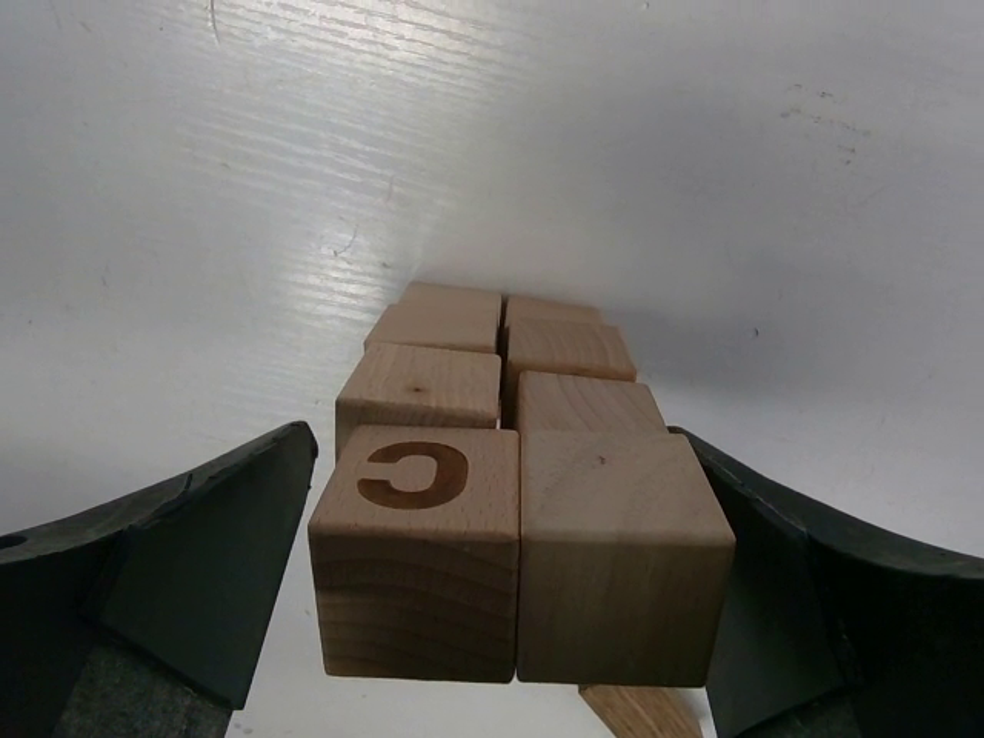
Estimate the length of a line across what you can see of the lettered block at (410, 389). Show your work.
True size ≈ 3.3 cm
Edge pixels: (335, 403), (498, 374)
Apparent size = √((498 − 335)² + (403 − 374)²) = 166 px
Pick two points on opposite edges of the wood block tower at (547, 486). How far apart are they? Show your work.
True size ≈ 5.9 cm
Edge pixels: (333, 477), (712, 494)
Apparent size = √((712 − 333)² + (494 − 477)²) = 379 px
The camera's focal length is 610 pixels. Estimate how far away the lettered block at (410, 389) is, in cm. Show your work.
Distance = focal length × true size ÷ apparent size = 610 × 3.3 ÷ 166 = 12.1 cm
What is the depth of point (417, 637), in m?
0.089
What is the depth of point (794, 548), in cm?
7.9
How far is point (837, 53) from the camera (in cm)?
16.3
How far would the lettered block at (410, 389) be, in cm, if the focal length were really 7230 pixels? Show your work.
Distance = focal length × true size ÷ apparent size = 7230 × 3.3 ÷ 166 = 143.7 cm
